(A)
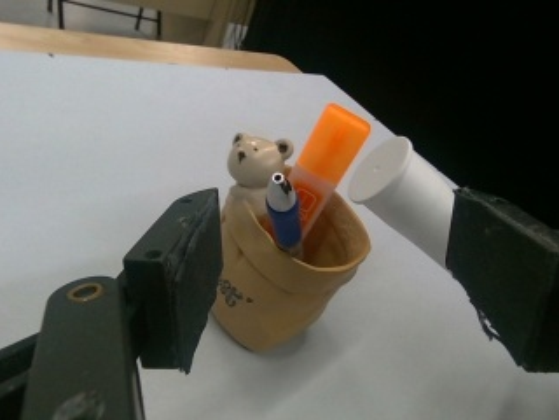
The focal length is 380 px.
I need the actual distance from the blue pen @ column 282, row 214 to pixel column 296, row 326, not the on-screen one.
about 9.5cm
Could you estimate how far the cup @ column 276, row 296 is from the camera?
about 18.3cm
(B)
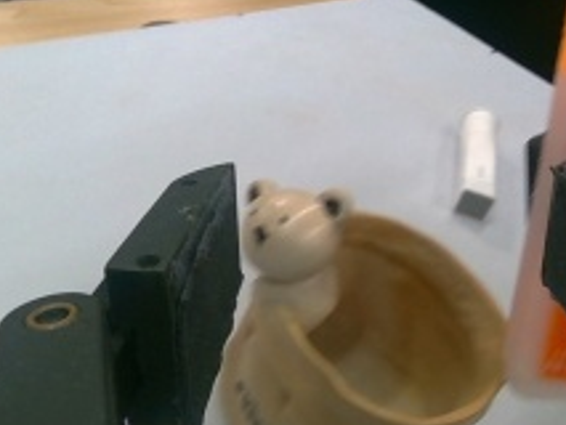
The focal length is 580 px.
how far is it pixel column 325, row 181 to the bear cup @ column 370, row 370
about 13.1cm
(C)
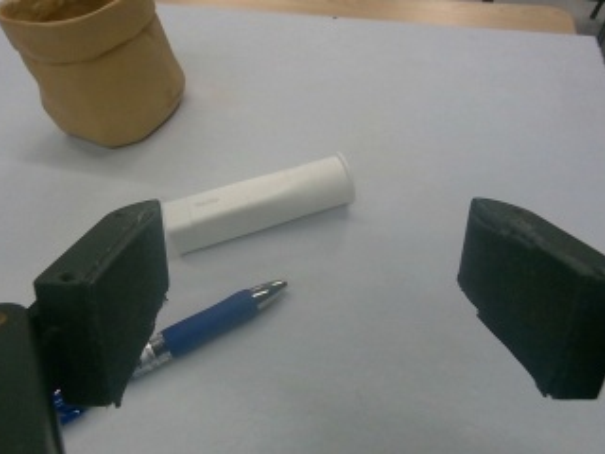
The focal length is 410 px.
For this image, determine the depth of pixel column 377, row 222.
about 20.3cm
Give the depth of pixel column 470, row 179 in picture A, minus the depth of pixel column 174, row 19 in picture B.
57.9cm
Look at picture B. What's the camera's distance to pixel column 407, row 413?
about 21.5cm
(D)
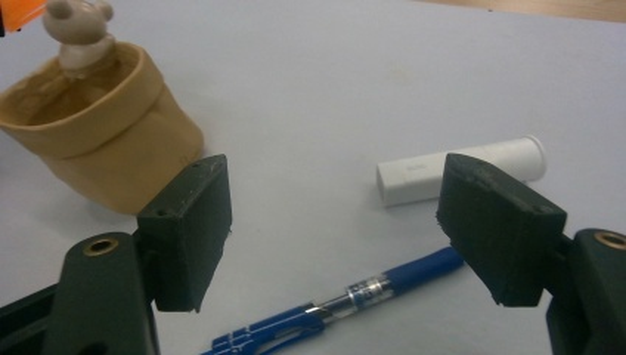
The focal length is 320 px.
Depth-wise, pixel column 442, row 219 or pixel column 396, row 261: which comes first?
pixel column 442, row 219
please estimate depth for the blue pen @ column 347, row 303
about 14.8cm
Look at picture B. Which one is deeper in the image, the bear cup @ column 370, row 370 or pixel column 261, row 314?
the bear cup @ column 370, row 370
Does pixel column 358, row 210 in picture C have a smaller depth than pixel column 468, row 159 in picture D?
no
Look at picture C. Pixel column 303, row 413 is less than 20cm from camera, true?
yes
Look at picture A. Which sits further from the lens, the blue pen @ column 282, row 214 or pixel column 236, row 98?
pixel column 236, row 98
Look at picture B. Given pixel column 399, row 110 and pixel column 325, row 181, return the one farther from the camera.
pixel column 399, row 110
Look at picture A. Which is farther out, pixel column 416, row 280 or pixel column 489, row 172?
pixel column 489, row 172
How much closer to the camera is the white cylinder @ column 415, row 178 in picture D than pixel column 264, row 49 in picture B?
25.9cm
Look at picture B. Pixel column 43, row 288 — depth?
about 24.5cm
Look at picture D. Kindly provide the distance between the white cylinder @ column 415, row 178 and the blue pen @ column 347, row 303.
about 7.4cm
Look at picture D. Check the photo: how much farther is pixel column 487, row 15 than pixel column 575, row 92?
about 7.9cm
